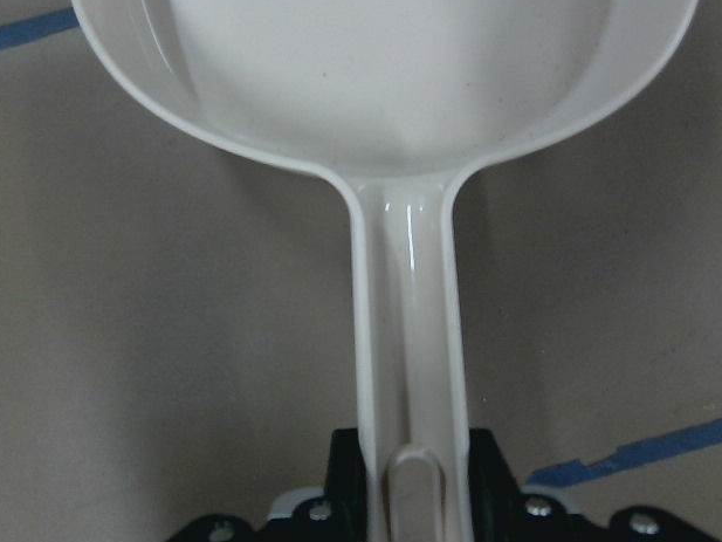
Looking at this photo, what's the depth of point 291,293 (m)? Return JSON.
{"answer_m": 0.228}

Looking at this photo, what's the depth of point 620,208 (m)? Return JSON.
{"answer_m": 0.229}

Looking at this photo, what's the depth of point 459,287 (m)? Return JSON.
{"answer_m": 0.228}

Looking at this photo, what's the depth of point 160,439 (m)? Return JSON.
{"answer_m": 0.227}

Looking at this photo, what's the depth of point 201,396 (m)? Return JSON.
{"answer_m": 0.227}

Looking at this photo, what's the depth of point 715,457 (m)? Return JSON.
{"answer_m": 0.227}

